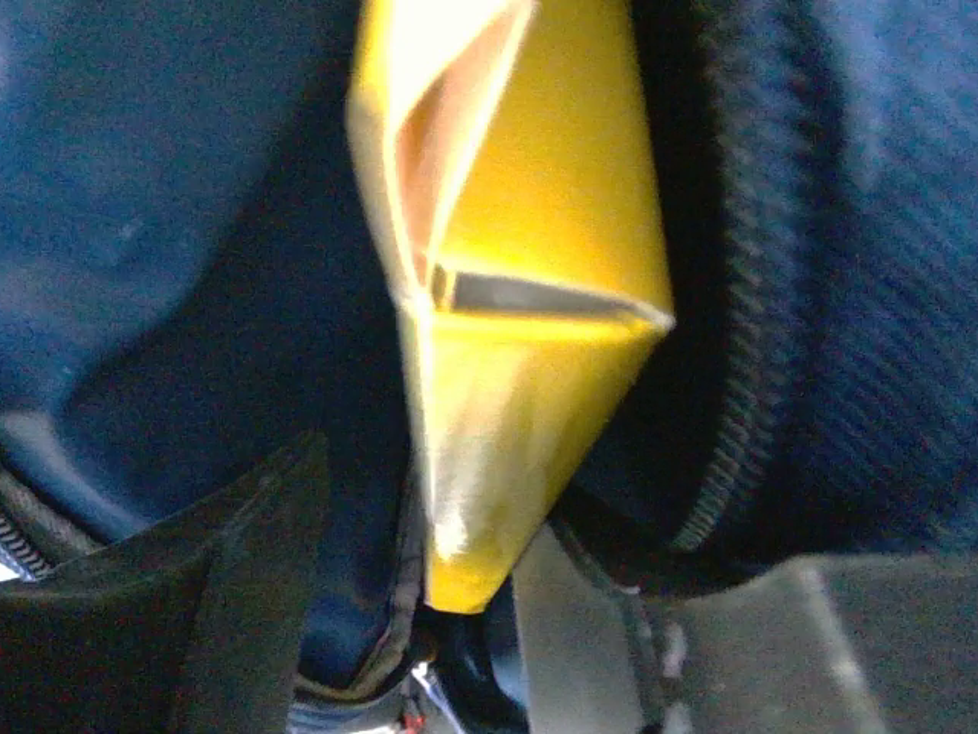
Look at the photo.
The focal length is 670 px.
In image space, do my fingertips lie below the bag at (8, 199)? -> Yes
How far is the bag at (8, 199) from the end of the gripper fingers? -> Roughly 9.6 cm
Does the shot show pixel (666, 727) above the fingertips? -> No
